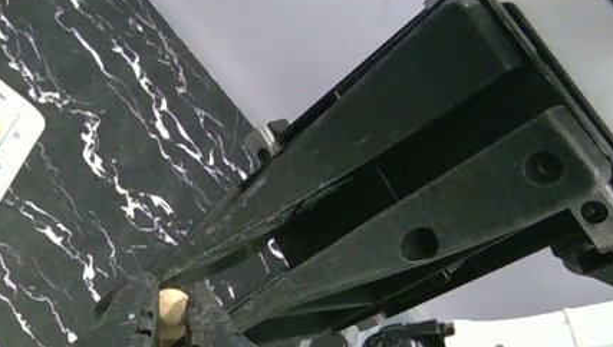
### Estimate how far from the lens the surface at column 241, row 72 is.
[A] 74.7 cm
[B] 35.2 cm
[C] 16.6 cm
[A]

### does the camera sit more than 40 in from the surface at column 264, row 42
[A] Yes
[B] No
[B]

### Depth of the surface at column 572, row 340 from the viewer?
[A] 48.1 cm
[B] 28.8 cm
[A]

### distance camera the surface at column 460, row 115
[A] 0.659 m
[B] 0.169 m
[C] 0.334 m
[B]

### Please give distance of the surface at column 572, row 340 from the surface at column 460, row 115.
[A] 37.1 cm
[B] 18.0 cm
[A]

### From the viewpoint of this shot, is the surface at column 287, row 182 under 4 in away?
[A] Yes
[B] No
[B]

